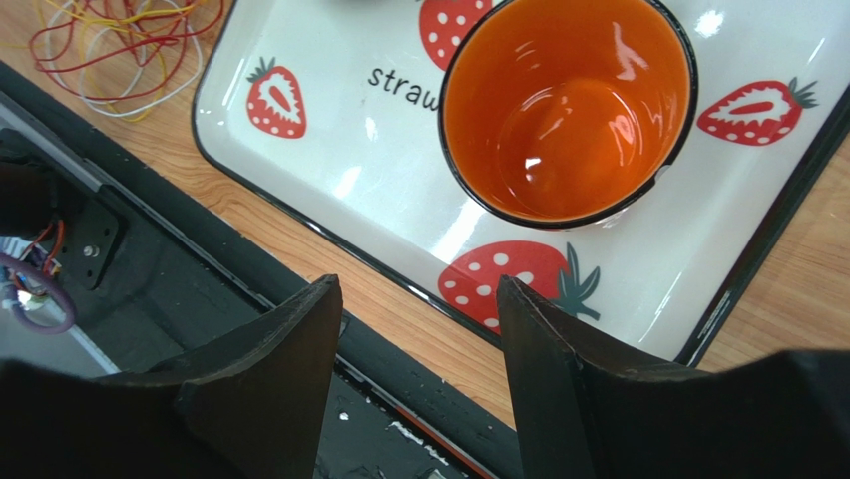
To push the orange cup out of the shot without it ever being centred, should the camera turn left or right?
Left.
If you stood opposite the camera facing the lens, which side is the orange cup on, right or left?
Left.
